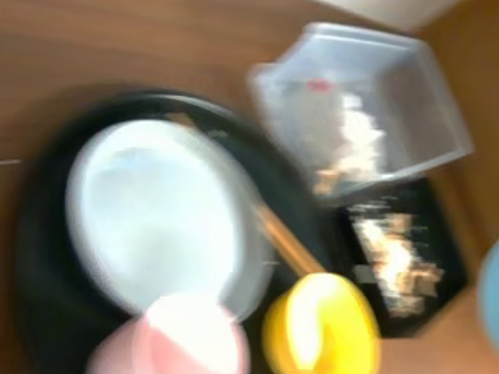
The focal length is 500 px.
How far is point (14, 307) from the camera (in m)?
0.313
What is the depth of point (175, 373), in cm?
33.0
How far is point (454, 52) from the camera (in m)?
0.952
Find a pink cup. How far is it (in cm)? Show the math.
Location: (169, 365)
Endpoints: (93, 355), (247, 355)
Span in pixels = 247 - 93 = 154 px
Actual span ≈ 9.8 cm
Distance from the camera = focal length · actual span / span in pixels = 500 · 9.8 / 154 = 31.8 cm
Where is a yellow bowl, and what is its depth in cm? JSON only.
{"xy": [321, 332], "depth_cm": 52.5}
